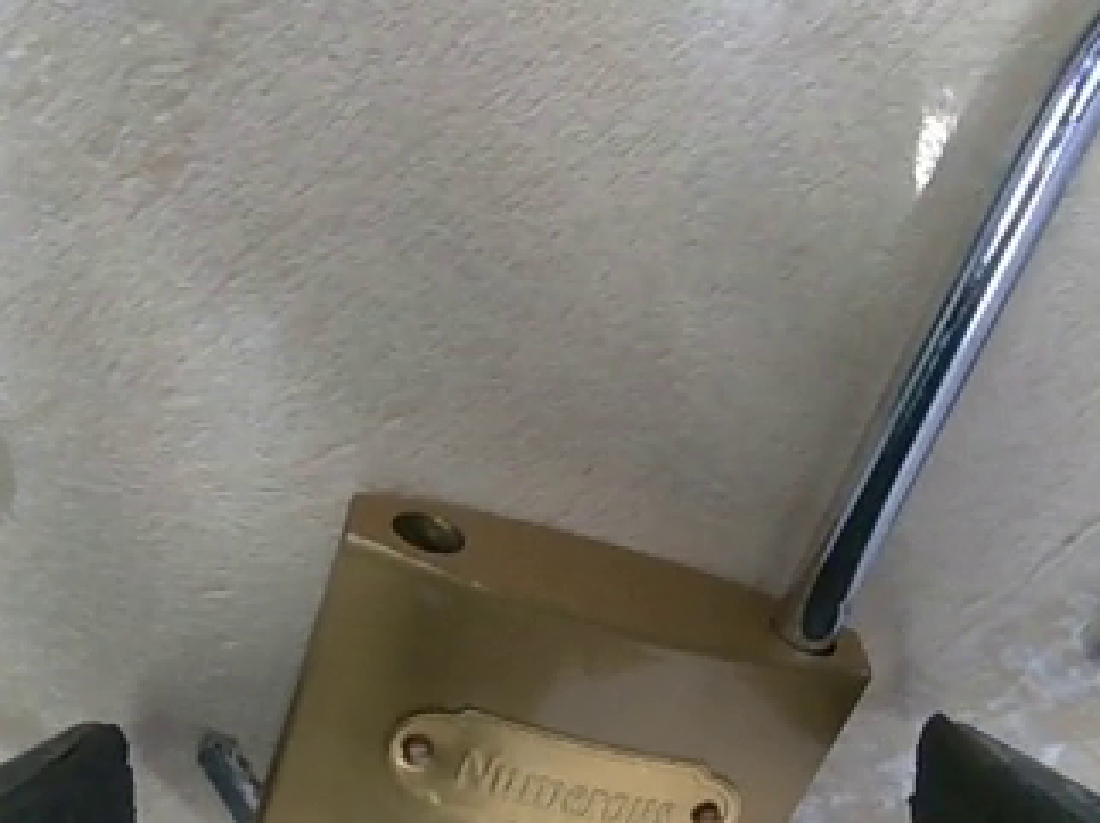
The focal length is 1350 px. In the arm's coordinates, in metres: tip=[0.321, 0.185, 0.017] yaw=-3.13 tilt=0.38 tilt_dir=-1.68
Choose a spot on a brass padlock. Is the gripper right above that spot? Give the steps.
Brass padlock: pixel (558, 770)
Where the gripper would land: (520, 749)
Offset right in the image: about 0.003 m
Offset up in the image: about 0.004 m
Image right, in the arm's axes = (cos(yaw), sin(yaw)) = (cos(-3.13), sin(-3.13)) = (-1.000, -0.012)
Image up, in the arm's axes = (-sin(yaw), cos(yaw)) = (0.012, -1.000)
Move = offset right * image right + offset up * image up = 0.003 * (-1.000, -0.012) + 0.004 * (0.012, -1.000) = (-0.003, -0.004) m
New position = tip + move = (0.321, 0.185) + (-0.003, -0.004) = (0.318, 0.181) m
Distance to move = sqrt((-0.003)^2 + (-0.004)^2) = 0.005 m
Lined up (within 0.02 m)? 0.005 < 0.02, so yes
